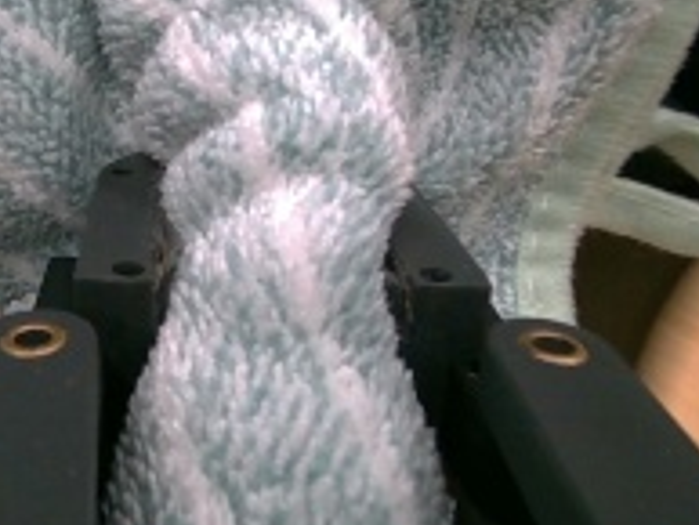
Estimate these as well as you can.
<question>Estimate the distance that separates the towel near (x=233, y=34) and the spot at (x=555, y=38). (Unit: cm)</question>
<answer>around 5.4 centimeters</answer>
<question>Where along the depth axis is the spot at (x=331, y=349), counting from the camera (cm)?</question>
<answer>around 7.4 centimeters</answer>
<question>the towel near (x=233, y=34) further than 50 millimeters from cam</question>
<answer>yes</answer>
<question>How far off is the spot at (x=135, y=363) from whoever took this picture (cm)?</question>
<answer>around 7.8 centimeters</answer>
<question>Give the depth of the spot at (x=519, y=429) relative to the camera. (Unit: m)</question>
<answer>around 0.069 meters</answer>
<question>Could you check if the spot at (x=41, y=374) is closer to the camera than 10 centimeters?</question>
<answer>yes</answer>
